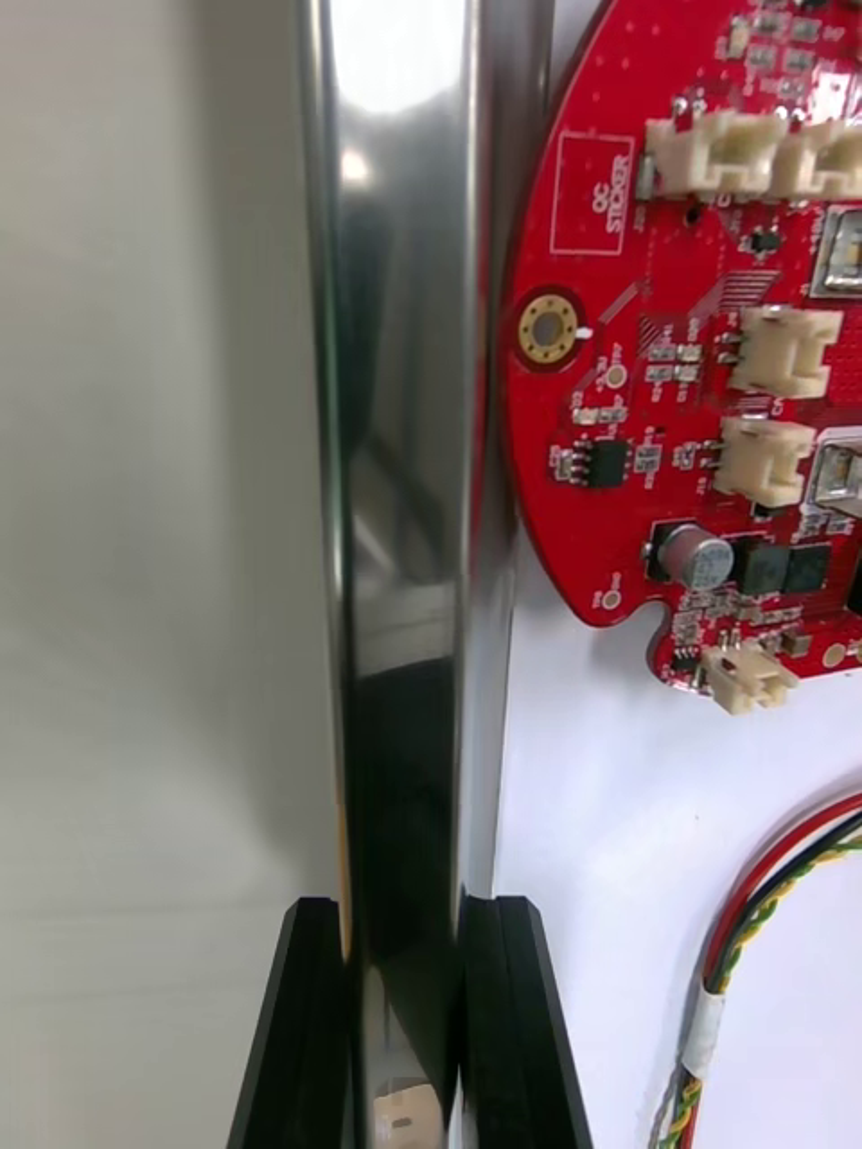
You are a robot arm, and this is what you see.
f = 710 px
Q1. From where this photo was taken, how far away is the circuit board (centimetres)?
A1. 9.6 cm

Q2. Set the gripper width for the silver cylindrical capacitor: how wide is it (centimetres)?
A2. 1.1 cm

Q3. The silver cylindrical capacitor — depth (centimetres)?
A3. 10.5 cm

